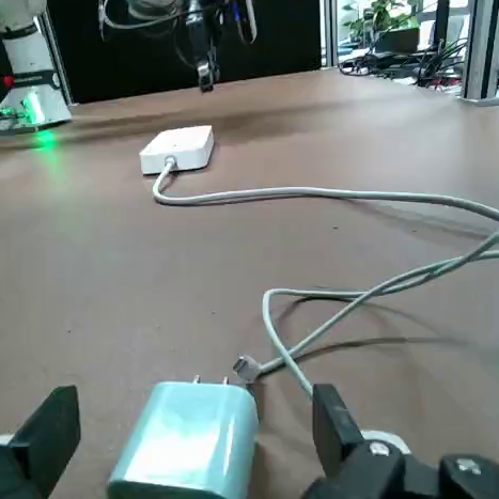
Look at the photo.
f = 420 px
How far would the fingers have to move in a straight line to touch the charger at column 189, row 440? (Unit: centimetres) 2.2 centimetres
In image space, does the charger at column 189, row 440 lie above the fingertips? no
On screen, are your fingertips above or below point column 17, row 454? above
